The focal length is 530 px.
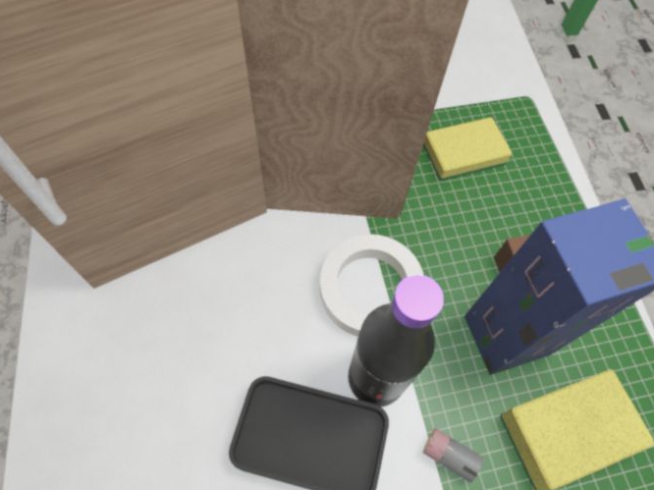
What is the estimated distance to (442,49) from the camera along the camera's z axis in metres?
0.386

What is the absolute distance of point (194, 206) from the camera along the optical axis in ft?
1.742

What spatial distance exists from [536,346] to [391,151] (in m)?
0.219

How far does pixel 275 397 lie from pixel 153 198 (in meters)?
0.223

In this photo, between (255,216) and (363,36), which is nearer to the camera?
(363,36)

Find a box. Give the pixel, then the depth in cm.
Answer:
(566,284), 36.5 cm

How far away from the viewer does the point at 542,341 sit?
1.425 feet

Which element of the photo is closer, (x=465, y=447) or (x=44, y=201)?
(x=44, y=201)

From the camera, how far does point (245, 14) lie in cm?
37.1

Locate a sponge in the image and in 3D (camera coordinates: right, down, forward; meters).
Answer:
[575, 431], at (0.229, 0.172, 0.480)

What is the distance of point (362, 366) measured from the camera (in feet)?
1.403

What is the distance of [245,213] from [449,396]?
29.2cm

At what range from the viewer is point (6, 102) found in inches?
13.19

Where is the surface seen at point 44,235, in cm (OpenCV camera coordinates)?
(-24.1, -0.9, 45.6)

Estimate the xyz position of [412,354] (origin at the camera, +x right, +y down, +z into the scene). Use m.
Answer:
(0.062, 0.080, 0.381)

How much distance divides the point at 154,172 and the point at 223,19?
15.5cm

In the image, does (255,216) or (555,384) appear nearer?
(555,384)

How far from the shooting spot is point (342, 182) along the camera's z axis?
55.6 cm

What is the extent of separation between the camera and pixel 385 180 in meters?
0.547
